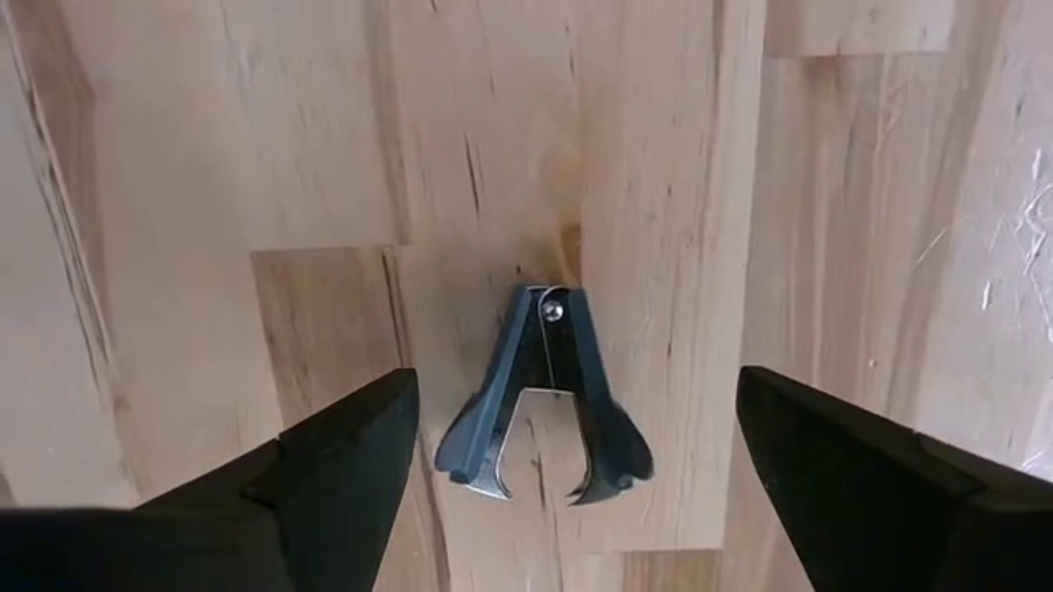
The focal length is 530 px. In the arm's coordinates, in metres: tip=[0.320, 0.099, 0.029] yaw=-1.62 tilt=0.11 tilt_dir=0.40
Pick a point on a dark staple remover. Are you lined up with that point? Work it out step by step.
Dark staple remover: at (547, 351)
Going straight down, the gripper lands at: (580, 342)
Offset right in the picture: about -0.009 m
Offset up in the picture: about -0.002 m
Picture right, in the arm's axes = (cos(yaw), sin(yaw)) = (cos(-1.62), sin(-1.62)) = (-0.049, -0.999)
Picture up, in the arm's axes = (-sin(yaw), cos(yaw)) = (0.999, -0.049)
Move = offset right * picture right + offset up * picture up = -0.009 * (-0.049, -0.999) + (-0.002) * (0.999, -0.049) = (-0.002, 0.009) m
Target = tip + move = (0.320, 0.099) + (-0.002, 0.009) = (0.318, 0.108) m
Length of the move = sqrt((-0.002)^2 + 0.009^2) = 0.009 m
Lined up (within 0.02 m)? 0.009 < 0.02, so yes
